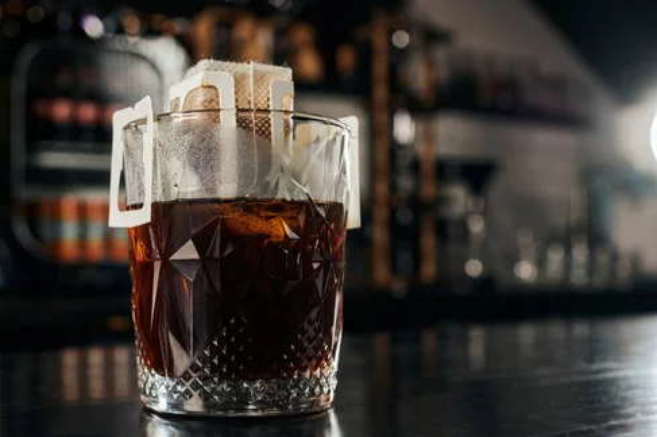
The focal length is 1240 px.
Prompt: For a two-finger grasp, how wide is the coffee drip bag on glass at (x=236, y=242)?
Response: 8 centimeters

Prompt: Report the longest visible dimension of the coffee drip bag on glass at (x=236, y=242).
Response: 13 centimeters

Prompt: How long is the paper drip filter bag at (x=232, y=143) in actual size?
Response: 9 centimeters

Prompt: The glass rim length?
Response: 8 centimeters

